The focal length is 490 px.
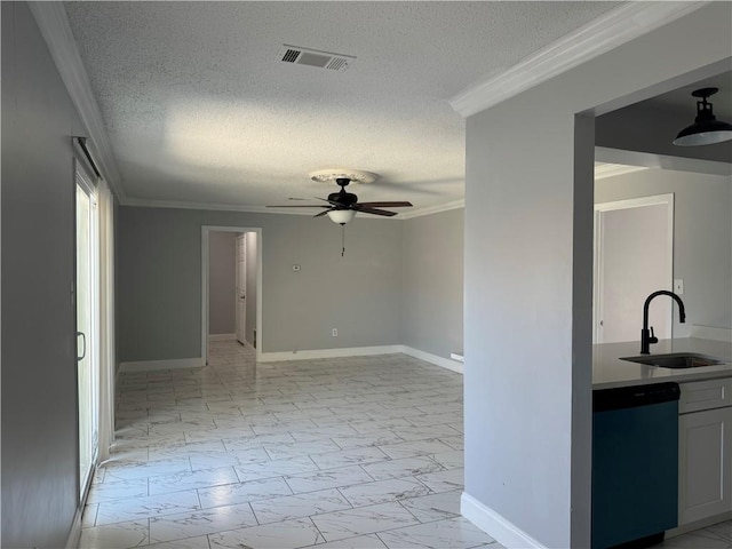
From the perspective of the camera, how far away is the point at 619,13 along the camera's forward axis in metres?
1.91

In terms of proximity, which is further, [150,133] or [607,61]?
[150,133]

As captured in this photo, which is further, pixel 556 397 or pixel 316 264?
pixel 316 264

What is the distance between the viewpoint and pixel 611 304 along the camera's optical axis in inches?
219

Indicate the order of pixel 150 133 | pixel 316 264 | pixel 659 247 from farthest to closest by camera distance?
1. pixel 316 264
2. pixel 659 247
3. pixel 150 133

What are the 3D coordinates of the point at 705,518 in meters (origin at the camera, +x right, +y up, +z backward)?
(1.95, -1.40, -2.82)

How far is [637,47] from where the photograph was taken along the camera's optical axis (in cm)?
194

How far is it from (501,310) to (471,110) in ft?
3.95

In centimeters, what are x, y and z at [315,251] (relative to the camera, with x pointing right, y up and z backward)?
(-85, 39, -823)

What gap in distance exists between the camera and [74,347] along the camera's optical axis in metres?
2.52

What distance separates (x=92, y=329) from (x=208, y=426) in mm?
1489

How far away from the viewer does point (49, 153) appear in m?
1.99

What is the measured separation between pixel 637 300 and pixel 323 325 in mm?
4779

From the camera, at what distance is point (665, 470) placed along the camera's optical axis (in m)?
2.62

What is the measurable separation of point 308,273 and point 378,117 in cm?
514

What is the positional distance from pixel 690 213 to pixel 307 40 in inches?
138

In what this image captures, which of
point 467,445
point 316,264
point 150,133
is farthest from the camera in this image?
point 316,264

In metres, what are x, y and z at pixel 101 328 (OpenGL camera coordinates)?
(-2.04, -0.42, -3.79)

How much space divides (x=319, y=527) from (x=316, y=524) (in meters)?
0.05

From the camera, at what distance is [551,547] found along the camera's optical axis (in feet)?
7.63

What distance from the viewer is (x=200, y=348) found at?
754 cm

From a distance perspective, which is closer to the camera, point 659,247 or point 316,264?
point 659,247

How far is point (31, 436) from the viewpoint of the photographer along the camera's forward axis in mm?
1648
